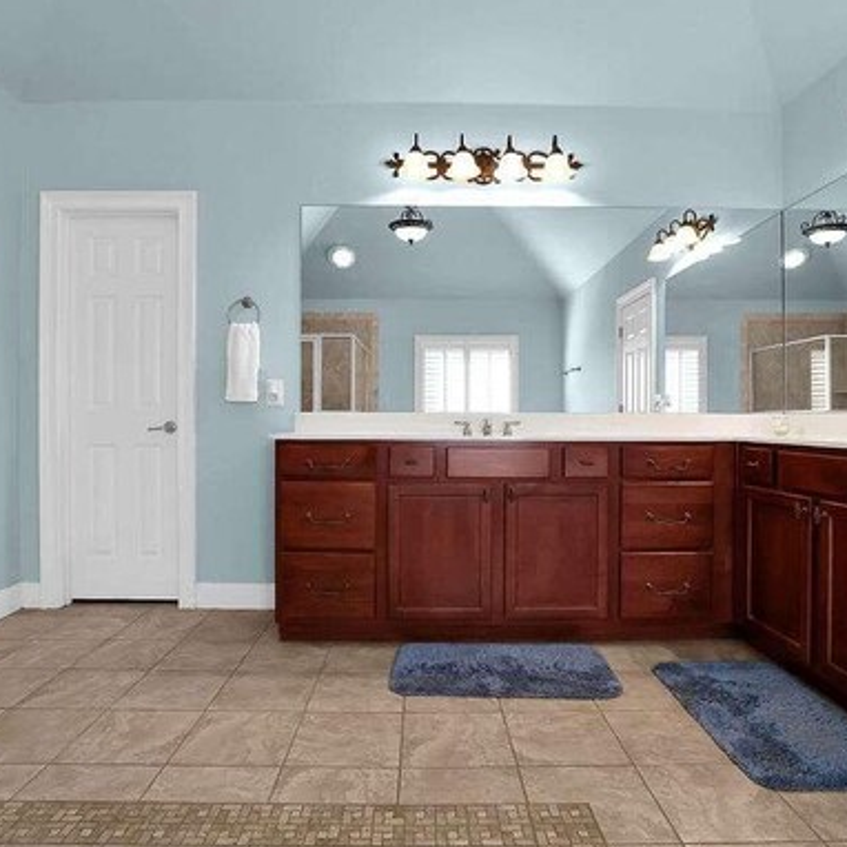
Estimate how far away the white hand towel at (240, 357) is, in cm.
343.0
